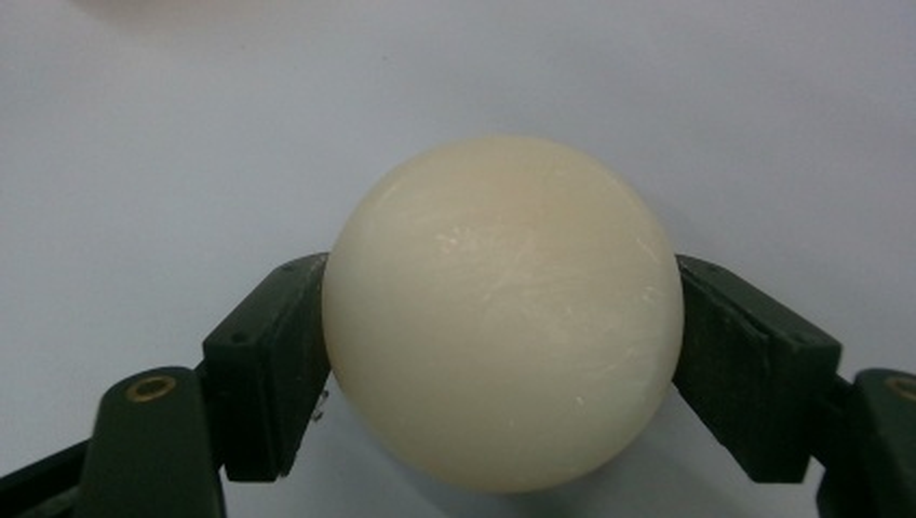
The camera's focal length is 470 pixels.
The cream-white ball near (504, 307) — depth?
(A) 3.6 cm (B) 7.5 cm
(B) 7.5 cm

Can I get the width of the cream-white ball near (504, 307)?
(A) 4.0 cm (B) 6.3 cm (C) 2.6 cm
(B) 6.3 cm

